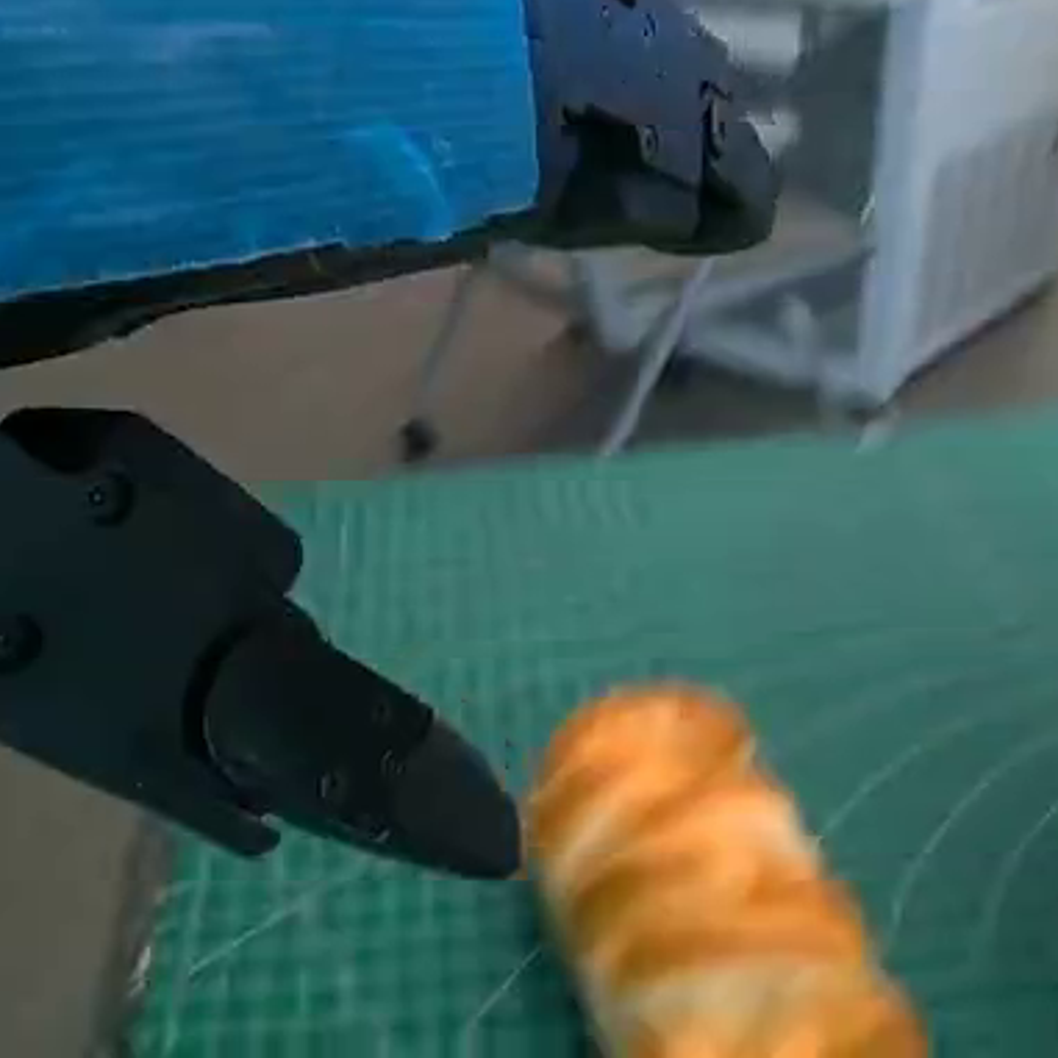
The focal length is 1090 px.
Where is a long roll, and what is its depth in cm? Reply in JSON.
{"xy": [701, 889], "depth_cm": 22.3}
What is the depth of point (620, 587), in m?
0.376
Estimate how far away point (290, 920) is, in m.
0.270
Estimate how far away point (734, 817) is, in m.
0.239
